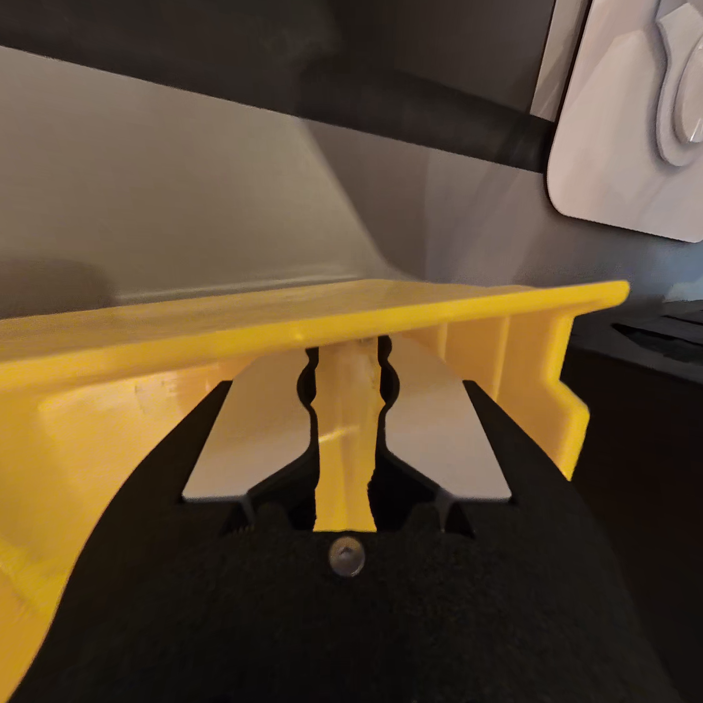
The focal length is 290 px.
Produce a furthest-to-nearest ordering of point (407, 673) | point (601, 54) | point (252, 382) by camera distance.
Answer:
point (601, 54)
point (252, 382)
point (407, 673)

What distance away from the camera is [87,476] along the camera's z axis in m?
0.132

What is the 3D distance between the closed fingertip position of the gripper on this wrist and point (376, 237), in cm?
5.0

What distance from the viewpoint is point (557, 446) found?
0.275ft

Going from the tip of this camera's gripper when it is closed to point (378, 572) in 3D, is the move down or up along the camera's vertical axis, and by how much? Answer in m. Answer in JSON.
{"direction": "down", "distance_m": 0.045}

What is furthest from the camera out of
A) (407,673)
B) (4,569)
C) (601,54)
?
(601,54)

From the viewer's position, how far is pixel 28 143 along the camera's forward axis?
9.4 cm

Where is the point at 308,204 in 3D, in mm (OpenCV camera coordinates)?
(-19, -65, 131)

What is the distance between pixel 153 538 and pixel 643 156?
314 millimetres

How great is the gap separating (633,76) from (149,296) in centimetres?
28.5

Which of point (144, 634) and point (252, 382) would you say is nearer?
point (144, 634)

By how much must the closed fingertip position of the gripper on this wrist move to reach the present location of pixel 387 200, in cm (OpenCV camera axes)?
(1.9, -6.4, 0.1)

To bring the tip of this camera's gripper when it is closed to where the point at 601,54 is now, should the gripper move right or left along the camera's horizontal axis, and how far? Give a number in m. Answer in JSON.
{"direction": "right", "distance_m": 0.135}

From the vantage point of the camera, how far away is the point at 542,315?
0.081 meters

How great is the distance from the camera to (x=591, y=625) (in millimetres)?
44

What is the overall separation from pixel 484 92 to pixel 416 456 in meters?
0.175

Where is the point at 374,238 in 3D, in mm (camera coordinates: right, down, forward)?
(11, -57, 148)

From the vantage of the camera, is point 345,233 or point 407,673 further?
point 345,233

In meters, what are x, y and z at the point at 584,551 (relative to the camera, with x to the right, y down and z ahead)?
(0.042, 0.036, 0.053)

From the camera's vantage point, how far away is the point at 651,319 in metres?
0.210

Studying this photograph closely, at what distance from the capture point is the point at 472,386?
0.091m

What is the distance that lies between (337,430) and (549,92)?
0.217 meters

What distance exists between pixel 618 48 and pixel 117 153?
25.1 centimetres

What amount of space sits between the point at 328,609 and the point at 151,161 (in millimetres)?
142

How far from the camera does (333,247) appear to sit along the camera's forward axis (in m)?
0.142

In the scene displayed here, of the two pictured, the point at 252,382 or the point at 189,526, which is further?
the point at 252,382

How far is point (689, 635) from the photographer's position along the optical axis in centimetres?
13.4
